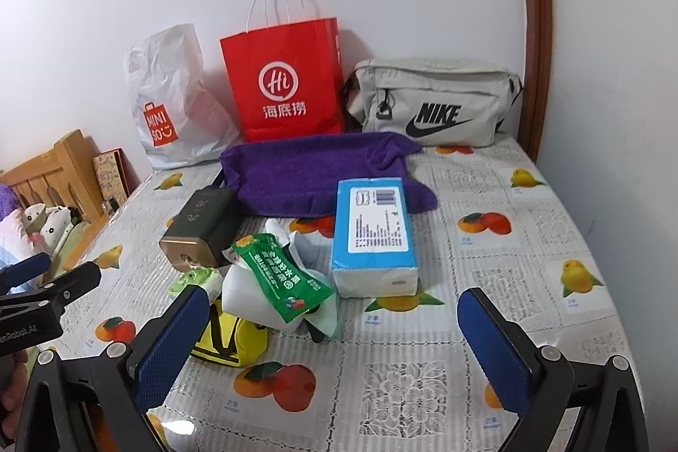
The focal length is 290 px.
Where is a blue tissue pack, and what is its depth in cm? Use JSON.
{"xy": [373, 244], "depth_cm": 30.8}
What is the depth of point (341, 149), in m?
0.59
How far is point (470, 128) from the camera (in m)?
0.54
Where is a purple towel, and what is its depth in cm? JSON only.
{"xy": [291, 177], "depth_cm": 53.7}
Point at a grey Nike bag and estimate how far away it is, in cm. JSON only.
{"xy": [429, 100], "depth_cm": 53.1}
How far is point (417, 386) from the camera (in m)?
0.23
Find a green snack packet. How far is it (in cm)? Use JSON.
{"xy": [291, 291], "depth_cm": 27.5}
